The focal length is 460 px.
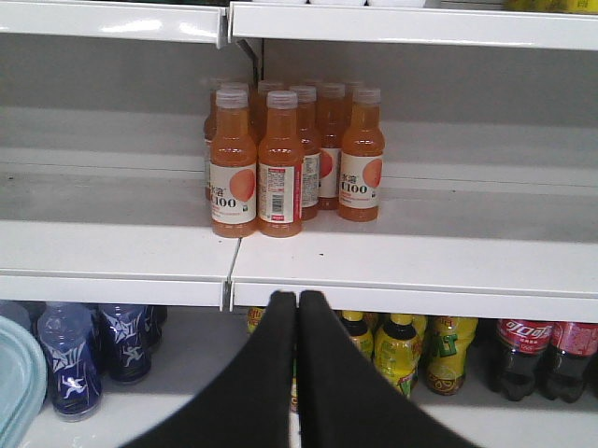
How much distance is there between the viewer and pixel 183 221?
691 mm

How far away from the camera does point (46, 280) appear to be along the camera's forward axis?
541 millimetres

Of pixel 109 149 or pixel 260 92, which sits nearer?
pixel 260 92

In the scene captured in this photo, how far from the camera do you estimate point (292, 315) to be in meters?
0.101

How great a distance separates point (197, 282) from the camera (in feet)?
1.797

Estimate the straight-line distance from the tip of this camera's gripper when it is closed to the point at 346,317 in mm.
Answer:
566

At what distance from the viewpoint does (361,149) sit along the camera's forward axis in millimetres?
674

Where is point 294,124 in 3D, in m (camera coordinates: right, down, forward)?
(-0.003, -0.113, 0.611)

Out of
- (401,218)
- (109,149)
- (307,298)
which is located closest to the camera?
(307,298)

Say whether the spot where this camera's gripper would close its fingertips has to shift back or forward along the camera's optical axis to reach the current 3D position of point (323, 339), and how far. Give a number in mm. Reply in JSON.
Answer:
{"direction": "back", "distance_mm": 30}

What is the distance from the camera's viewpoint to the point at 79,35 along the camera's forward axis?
1.430 feet

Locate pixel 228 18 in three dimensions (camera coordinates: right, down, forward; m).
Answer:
(-0.064, -0.179, 0.433)

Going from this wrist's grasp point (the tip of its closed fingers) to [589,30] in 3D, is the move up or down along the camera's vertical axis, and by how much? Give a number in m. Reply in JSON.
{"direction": "up", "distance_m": 0.193}

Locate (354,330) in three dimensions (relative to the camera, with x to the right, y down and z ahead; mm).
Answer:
(83, 175, 666)

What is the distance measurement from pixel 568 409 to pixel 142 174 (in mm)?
837

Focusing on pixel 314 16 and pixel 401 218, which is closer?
pixel 314 16

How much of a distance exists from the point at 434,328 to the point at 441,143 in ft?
1.060

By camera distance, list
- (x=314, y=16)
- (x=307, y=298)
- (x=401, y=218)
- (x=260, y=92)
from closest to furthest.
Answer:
(x=307, y=298) → (x=314, y=16) → (x=260, y=92) → (x=401, y=218)

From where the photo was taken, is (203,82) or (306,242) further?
(203,82)

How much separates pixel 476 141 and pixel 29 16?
2.272ft

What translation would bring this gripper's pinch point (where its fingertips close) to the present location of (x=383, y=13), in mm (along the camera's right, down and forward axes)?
(78, -208, 301)

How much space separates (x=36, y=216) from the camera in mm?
687

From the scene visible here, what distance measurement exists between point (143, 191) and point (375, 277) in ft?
1.438

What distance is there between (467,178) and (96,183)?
66.5 centimetres

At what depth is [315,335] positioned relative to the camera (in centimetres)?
9.2

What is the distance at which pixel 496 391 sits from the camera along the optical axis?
793 millimetres

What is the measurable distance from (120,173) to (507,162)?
0.705 metres
